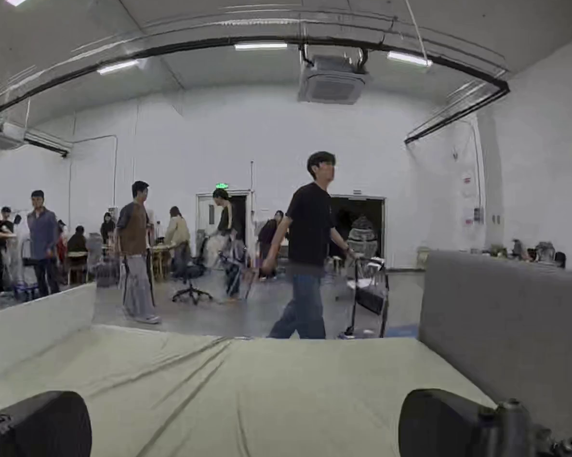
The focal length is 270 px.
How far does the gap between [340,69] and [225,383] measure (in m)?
4.046

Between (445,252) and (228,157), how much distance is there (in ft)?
21.873

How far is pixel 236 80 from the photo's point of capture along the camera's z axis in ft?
22.922

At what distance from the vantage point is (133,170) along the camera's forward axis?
699.1cm

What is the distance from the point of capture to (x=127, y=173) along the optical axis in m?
6.979

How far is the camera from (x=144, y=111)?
23.083ft

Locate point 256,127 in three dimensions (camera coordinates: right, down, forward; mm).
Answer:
(-757, -2796, 7211)

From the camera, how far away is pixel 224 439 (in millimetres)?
598

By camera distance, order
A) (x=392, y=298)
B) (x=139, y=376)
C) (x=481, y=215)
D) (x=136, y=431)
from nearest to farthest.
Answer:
(x=136, y=431), (x=139, y=376), (x=392, y=298), (x=481, y=215)

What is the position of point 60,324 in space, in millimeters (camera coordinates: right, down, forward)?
(-1162, 479, 1022)

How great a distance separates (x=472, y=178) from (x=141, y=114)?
966.1 centimetres

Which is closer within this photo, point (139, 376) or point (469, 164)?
point (139, 376)

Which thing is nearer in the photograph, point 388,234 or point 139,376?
point 139,376

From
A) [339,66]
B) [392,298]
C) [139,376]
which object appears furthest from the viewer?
[392,298]

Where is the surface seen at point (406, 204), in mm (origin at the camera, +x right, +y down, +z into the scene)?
(3401, -715, 7311)

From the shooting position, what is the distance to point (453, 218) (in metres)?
7.314

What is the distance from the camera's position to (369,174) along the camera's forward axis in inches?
287.38

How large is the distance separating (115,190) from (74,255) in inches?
122.28

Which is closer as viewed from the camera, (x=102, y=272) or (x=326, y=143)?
(x=102, y=272)

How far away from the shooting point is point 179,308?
3625 millimetres

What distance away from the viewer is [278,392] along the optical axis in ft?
2.867

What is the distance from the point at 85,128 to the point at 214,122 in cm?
440.4

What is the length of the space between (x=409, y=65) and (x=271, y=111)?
3.926m
